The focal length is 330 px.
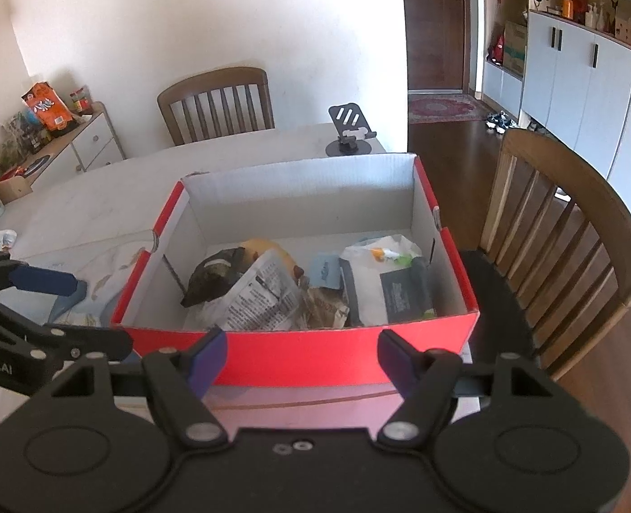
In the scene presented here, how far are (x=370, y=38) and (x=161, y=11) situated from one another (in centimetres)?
81.1

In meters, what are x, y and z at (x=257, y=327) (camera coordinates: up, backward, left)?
(-0.062, -0.285, 0.050)

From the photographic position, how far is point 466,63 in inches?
98.66

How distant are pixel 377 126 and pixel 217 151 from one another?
91.6cm

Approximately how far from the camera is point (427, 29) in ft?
7.54

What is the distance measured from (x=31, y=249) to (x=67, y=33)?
105.5 centimetres

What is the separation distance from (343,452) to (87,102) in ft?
5.14

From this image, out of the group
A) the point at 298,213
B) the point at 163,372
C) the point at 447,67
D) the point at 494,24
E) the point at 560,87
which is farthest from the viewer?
the point at 447,67

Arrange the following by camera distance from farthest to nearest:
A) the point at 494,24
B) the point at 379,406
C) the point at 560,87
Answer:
the point at 494,24
the point at 560,87
the point at 379,406

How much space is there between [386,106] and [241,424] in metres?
1.34

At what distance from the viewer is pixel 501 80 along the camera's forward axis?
2169 millimetres

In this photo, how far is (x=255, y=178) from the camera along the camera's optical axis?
372mm

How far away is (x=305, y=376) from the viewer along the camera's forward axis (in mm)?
271

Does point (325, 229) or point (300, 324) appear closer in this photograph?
point (300, 324)

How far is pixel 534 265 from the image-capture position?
623mm

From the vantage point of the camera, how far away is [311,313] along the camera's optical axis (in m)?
0.31

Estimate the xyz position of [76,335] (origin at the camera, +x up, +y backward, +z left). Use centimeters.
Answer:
(-3.8, -12.9, 11.5)

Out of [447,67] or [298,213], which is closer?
[298,213]

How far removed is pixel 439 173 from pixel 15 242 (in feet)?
6.41

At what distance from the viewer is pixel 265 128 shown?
1264 mm

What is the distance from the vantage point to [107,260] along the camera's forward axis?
456 mm

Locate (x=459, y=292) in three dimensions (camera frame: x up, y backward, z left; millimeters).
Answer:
(-27, -230, -106)

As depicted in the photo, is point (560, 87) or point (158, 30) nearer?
point (158, 30)
